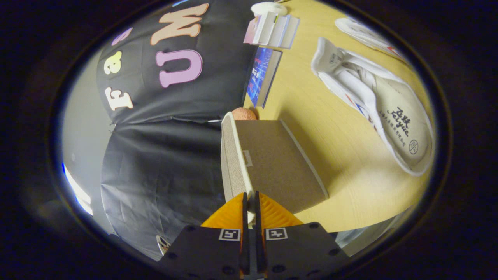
What's the z-distance of the orange ball at x=244, y=114 from the camera?
[a] 92.3 centimetres
[b] 55.2 centimetres
b
Quick one: depth of point x=325, y=225?
[a] 18.8 centimetres
[b] 8.7 centimetres
a
Looking at this photo, would you say point x=165, y=105 is nearer to the camera than the blue book at x=263, y=76?
[a] Yes
[b] No
b
Which sits in front relative to the camera, point x=145, y=166 or the wooden table at x=311, y=112?
[a] the wooden table at x=311, y=112
[b] point x=145, y=166
a
Which is at a greater distance from the camera, point x=221, y=84 or point x=356, y=160?
[a] point x=356, y=160
[b] point x=221, y=84
b
How far back from the lens is point x=280, y=179?
[a] 61.4 centimetres
[b] 11.7 centimetres
[c] 20.4 centimetres
[d] 35.4 centimetres
c
Estimate depth: point x=344, y=190.
[a] 16.6 centimetres
[b] 9.6 centimetres
a
Distance from the wooden table at x=311, y=112 to the orange ball at x=244, y=114?
[a] 4.4 centimetres
[b] 8.9 centimetres
[c] 35.5 centimetres
[d] 17.7 centimetres
c
